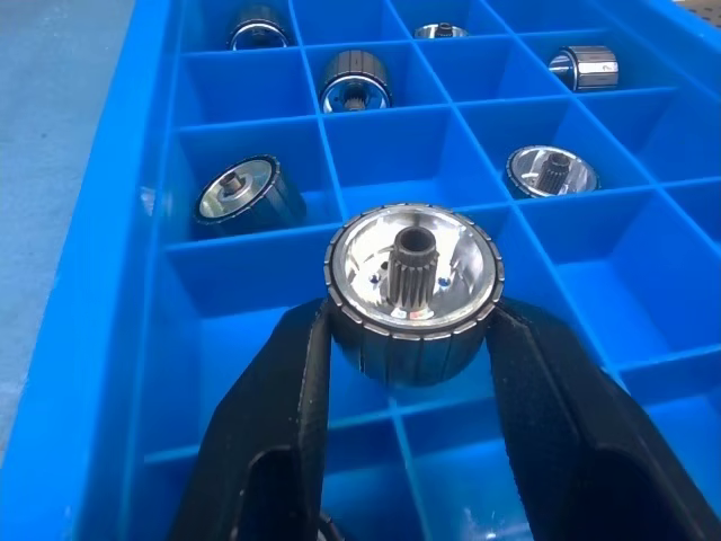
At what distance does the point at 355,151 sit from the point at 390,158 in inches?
0.59

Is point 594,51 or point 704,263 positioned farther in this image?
point 594,51

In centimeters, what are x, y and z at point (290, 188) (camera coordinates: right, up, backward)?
(-2.5, 2.9, -15.4)

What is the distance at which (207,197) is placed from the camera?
15.3 centimetres

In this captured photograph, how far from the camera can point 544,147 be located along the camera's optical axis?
16.8cm

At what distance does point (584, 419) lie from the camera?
0.062 metres

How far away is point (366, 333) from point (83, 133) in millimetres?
219

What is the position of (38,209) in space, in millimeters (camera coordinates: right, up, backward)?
(-141, 28, -191)

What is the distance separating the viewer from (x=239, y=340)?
138mm

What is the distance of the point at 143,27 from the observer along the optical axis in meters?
0.168

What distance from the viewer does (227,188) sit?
0.503ft

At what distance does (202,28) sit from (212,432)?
0.218 m

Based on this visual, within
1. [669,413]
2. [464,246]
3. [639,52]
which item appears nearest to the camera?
[464,246]

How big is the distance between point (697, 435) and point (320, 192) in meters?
0.148

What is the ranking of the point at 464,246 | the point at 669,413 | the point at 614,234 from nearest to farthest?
1. the point at 464,246
2. the point at 669,413
3. the point at 614,234

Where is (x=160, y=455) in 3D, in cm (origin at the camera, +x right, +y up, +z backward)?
(-3.7, -3.4, -8.1)

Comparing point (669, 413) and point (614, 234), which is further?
point (614, 234)

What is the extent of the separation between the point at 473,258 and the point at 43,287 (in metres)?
0.158

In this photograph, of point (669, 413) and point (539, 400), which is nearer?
point (539, 400)

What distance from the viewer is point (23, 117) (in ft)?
0.781

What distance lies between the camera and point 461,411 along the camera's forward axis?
0.094 metres

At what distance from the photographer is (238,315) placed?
0.143 m

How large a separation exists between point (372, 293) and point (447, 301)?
0.053 ft
